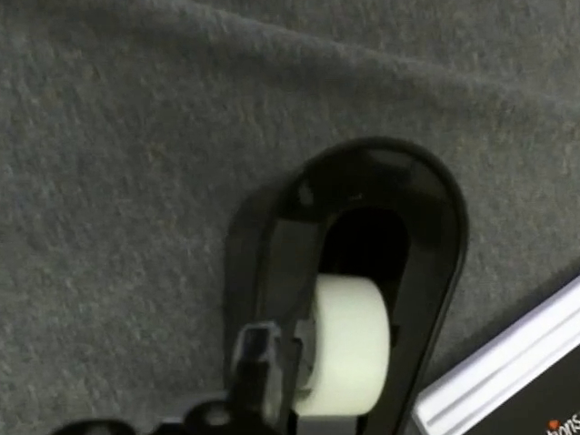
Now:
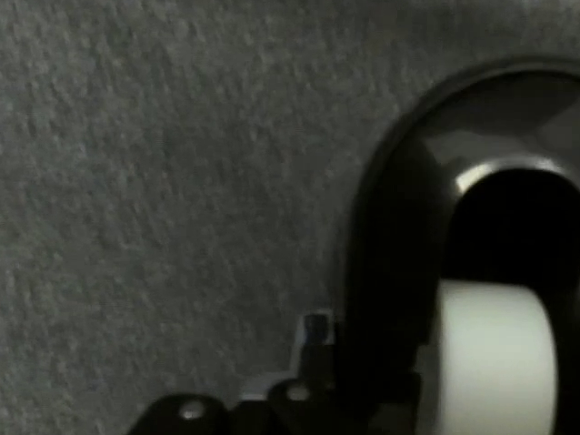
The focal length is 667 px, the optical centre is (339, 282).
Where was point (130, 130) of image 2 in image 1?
[49, 155]
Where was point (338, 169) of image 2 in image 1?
[218, 183]
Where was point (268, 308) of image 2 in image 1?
[166, 290]
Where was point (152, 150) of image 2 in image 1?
[68, 171]
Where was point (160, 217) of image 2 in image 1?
[76, 223]
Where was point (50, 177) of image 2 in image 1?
out of view
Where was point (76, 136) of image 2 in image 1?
[4, 160]
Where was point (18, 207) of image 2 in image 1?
out of view
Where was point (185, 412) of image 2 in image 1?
on the gripper
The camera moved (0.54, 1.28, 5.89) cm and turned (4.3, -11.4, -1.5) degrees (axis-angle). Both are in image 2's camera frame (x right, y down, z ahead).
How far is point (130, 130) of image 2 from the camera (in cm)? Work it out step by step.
Same point in image 1: (49, 155)
Lens distortion: small
Corrected for the turn = (49, 155) rotated by (-4.3, 11.4, 1.5) degrees = (201, 207)
Shift in y = 207 − 130 = 77 px
Pixels from centre = 207 − 282 = -75 px
Depth = (focal length × move down − pixels from centre × move ahead) / shift = (667 × 1.28 − (-75) × 5.89) / 77 = (853.76 − (-441.75)) / 77 = 1295.51 / 77 = 16.8 cm
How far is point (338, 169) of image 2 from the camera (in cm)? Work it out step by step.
Same point in image 1: (218, 183)
Lens distortion: small
Corrected for the turn = (218, 183) rotated by (-4.3, 11.4, 1.5) degrees = (354, 234)
Shift in y = 234 − 169 = 65 px
Pixels from centre = 234 − 282 = -48 px
Depth = (focal length × move down − pixels from centre × move ahead) / shift = (667 × 1.28 − (-48) × 5.89) / 65 = (853.76 − (-282.72)) / 65 = 1136.48 / 65 = 17.5 cm
